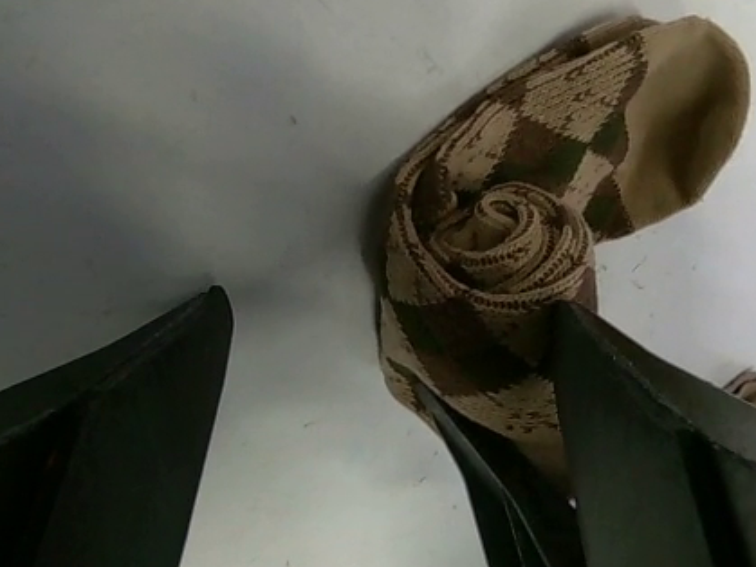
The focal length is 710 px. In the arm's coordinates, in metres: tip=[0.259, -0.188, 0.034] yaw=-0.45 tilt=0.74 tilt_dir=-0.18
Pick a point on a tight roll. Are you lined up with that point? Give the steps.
Tight roll: at (513, 246)
Where the gripper would land if lowered vertically: (317, 247)
Gap right in the image ≈ 0.028 m
Gap up in the image ≈ 0.008 m
Image right, in the arm's axes = (cos(yaw), sin(yaw)) = (cos(-0.45), sin(-0.45)) = (0.900, -0.435)
Image up, in the arm's axes = (-sin(yaw), cos(yaw)) = (0.435, 0.900)
Move = gap right × image right + gap up × image up = 0.028 × (0.900, -0.435) + 0.008 × (0.435, 0.900) = (0.029, -0.005) m
Goal = tip + move = (0.259, -0.188) + (0.029, -0.005) = (0.288, -0.193) m
Distance to move = √(0.029² + (-0.005)²) = 0.029 m
Lined up (within 0.02 m)? 0.029 ≥ 0.02, so no
